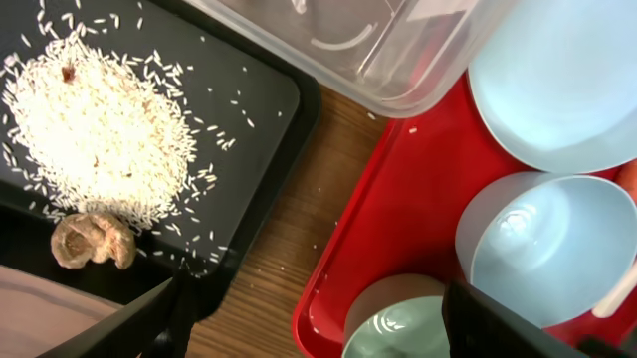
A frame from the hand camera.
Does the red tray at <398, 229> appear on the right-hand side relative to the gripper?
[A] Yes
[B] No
A
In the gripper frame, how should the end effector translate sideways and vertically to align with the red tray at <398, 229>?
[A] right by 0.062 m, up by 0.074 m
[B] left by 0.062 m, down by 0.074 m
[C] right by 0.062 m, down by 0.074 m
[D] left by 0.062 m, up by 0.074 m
C
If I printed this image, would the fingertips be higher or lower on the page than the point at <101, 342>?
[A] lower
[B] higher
B
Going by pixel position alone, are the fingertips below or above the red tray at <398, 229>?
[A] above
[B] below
B
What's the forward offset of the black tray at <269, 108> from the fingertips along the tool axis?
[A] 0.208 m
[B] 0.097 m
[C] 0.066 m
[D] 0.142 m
D
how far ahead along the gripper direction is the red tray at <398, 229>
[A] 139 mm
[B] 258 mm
A
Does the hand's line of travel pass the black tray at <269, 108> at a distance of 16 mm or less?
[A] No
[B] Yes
A
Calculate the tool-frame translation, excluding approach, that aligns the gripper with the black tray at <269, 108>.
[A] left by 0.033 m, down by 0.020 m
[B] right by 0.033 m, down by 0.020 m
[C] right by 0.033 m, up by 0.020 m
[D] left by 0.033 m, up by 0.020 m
D
